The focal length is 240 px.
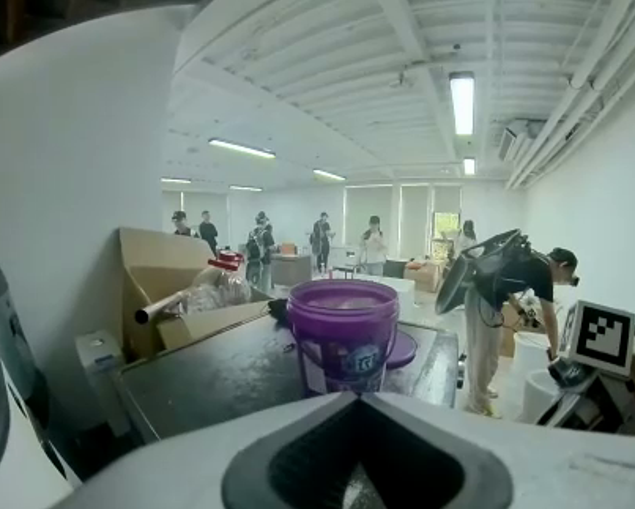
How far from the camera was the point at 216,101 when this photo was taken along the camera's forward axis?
99.96 inches

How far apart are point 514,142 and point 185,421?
3692 mm

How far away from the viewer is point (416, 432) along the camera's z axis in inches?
2.41

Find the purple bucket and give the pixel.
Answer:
(344, 334)

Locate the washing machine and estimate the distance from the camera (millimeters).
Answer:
(226, 374), 396 millimeters

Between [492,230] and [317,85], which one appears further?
[492,230]

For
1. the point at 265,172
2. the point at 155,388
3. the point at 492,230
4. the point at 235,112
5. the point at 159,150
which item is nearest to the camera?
the point at 155,388

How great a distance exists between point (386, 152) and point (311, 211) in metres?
1.764

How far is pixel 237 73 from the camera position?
205.1 centimetres

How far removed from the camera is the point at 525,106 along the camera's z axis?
177.9cm

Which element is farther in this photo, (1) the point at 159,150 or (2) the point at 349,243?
(2) the point at 349,243

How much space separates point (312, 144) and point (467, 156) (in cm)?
256.9

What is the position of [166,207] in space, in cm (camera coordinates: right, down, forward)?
(-325.9, -104.2, 480.8)

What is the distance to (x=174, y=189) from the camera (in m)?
4.766

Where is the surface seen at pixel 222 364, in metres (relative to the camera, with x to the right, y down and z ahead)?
(-0.189, 0.209, 0.427)

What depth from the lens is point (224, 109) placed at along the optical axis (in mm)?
2741

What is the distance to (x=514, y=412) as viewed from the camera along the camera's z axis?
1249mm

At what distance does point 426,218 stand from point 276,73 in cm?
322.3

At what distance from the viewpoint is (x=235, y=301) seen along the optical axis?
2.975ft
